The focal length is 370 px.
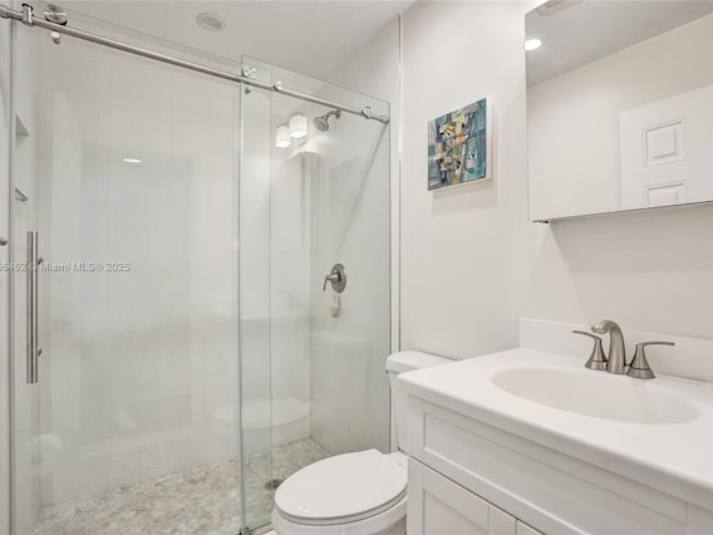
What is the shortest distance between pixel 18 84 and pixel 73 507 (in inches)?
67.5

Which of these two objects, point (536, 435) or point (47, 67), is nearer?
point (536, 435)

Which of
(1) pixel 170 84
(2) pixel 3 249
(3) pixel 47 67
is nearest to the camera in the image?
(2) pixel 3 249

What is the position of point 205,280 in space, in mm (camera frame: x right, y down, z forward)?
(-827, 73, 2083)

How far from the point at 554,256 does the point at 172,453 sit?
2.04m

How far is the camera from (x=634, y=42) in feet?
3.34

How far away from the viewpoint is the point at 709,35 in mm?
888

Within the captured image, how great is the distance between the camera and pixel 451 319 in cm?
159

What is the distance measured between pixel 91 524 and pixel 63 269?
109 centimetres

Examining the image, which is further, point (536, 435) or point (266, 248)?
point (266, 248)

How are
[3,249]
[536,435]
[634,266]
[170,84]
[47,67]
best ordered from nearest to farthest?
[536,435], [634,266], [3,249], [47,67], [170,84]

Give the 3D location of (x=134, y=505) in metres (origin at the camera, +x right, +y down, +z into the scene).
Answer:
(-1.02, 1.10, 1.76)

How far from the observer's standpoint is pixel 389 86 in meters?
1.96

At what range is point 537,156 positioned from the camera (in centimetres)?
124

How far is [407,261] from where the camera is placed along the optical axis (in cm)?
184

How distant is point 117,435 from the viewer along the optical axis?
5.97ft

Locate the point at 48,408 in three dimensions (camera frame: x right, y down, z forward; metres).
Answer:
(-1.30, 0.60, 1.62)

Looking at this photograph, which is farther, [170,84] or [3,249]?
[170,84]

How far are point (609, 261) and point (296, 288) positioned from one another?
1306 mm

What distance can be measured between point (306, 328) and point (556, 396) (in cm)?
118

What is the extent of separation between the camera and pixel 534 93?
4.08ft

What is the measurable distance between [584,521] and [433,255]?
1164 mm

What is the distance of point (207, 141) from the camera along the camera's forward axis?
6.88 ft
